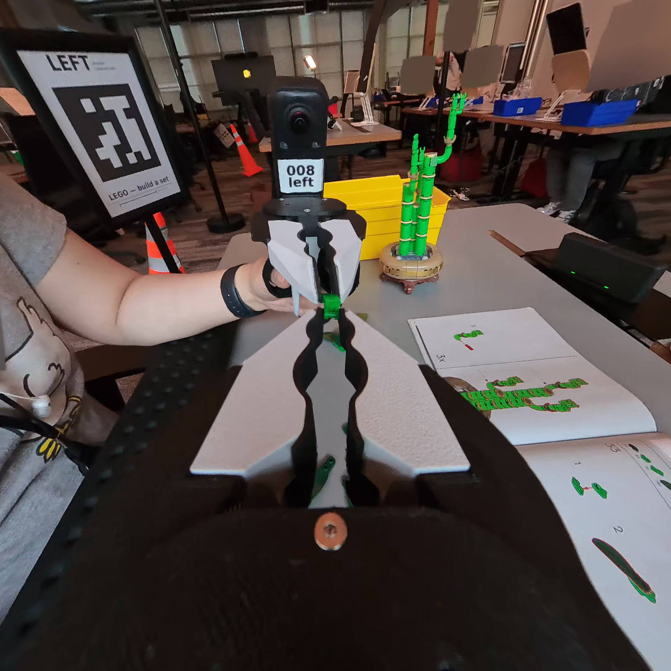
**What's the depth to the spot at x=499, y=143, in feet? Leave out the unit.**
11.6

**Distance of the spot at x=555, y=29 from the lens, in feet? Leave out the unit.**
5.6

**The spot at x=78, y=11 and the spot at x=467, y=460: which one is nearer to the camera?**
spot at x=467, y=460

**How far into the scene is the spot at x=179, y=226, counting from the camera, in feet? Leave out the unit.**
9.6

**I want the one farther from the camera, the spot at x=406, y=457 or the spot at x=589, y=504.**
spot at x=589, y=504

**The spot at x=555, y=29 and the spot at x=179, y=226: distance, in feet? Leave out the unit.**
10.8

